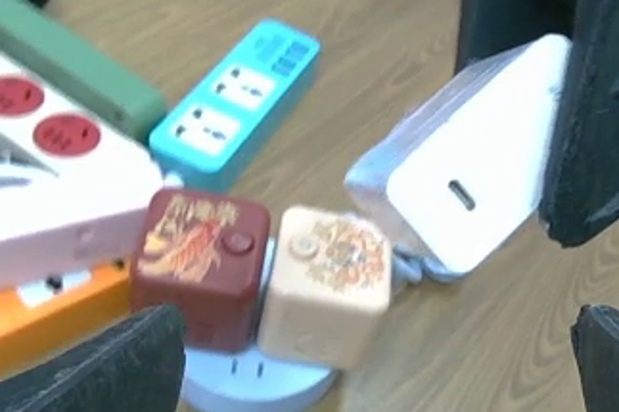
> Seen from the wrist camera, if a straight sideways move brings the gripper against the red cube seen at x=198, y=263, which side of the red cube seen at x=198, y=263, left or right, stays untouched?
left
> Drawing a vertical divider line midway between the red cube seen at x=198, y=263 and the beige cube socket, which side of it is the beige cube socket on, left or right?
right
